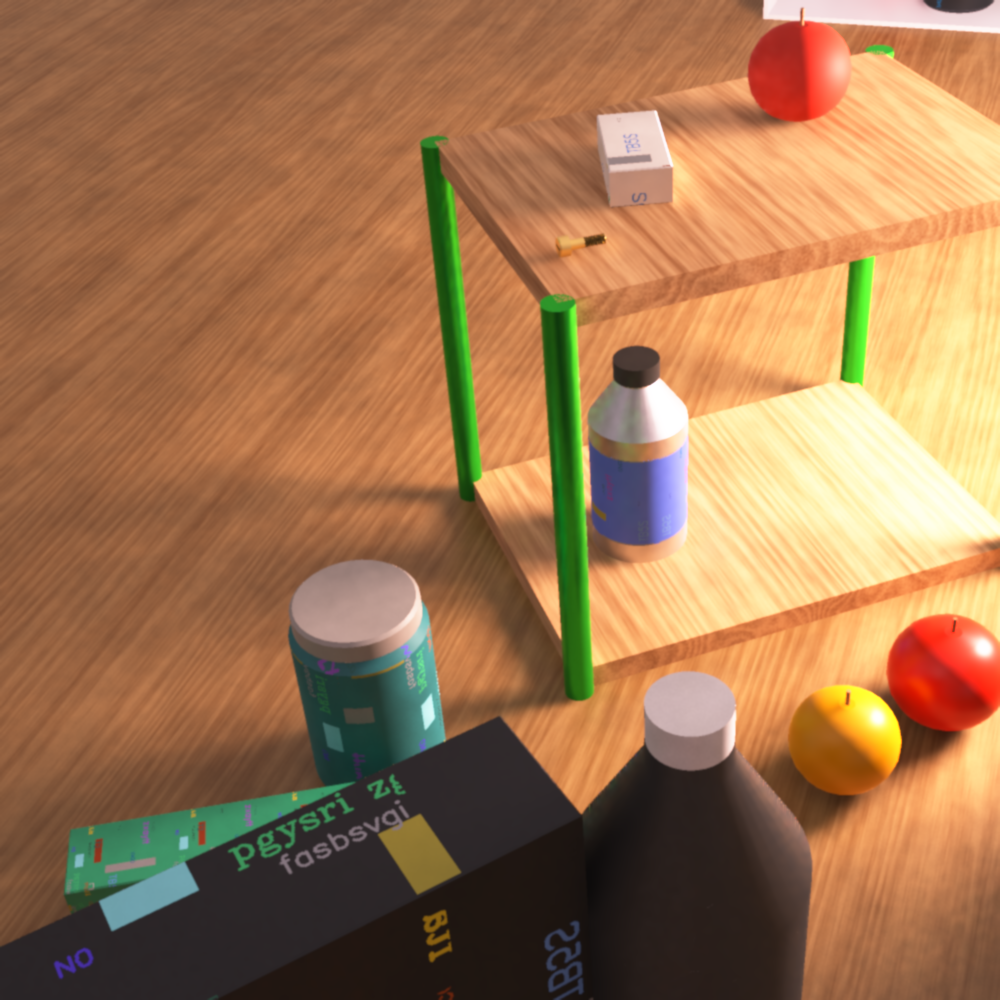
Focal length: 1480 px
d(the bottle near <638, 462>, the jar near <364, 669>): 0.248 m
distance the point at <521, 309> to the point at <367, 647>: 0.583 m
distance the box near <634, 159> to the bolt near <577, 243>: 0.078 m
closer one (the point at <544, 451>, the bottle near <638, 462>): The bottle near <638, 462>
